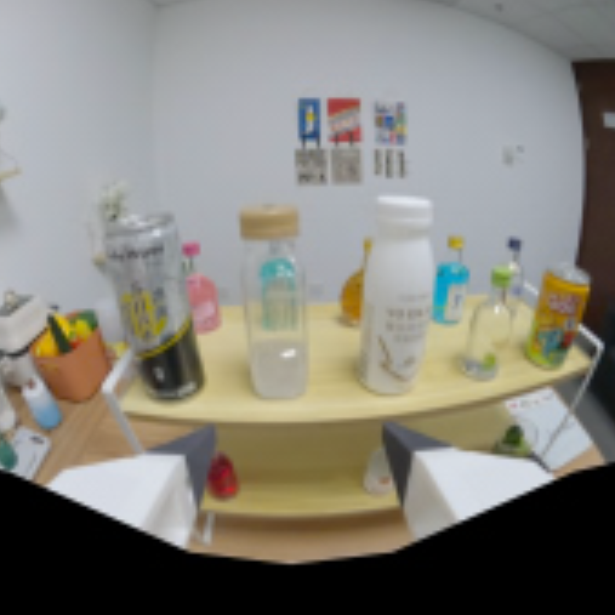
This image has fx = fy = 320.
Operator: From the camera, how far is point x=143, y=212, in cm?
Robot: ~168 centimeters
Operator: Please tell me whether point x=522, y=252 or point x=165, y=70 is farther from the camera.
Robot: Point x=522, y=252
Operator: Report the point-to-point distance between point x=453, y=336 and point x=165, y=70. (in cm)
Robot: ~222 centimeters
